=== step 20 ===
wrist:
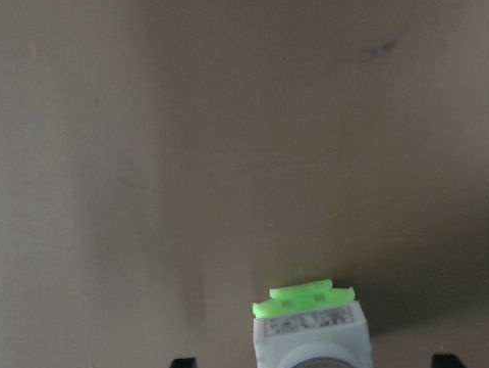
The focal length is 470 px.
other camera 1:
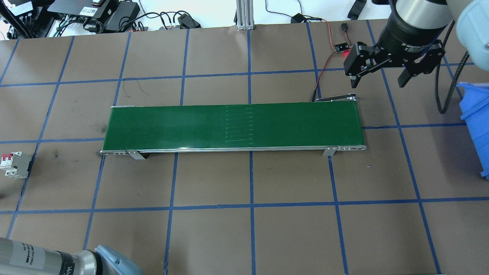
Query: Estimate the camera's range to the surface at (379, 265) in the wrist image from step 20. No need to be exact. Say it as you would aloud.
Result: eighteen centimetres
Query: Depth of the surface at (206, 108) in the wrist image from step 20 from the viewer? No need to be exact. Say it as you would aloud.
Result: seventeen centimetres
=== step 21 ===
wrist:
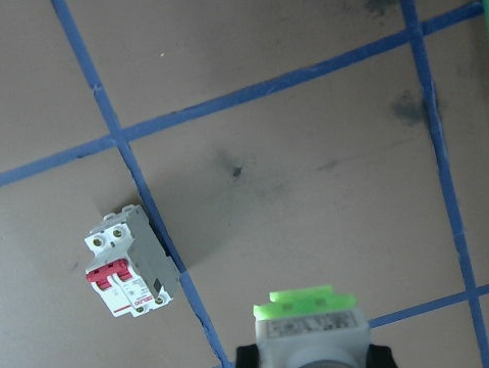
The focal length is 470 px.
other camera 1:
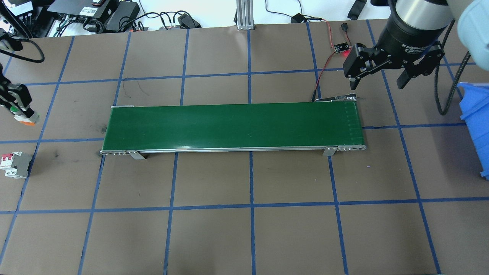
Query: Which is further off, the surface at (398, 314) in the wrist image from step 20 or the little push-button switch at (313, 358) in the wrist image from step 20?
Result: the surface at (398, 314) in the wrist image from step 20
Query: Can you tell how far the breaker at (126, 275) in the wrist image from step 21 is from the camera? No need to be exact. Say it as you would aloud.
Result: thirty-seven centimetres
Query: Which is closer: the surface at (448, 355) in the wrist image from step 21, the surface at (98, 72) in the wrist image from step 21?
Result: the surface at (98, 72) in the wrist image from step 21
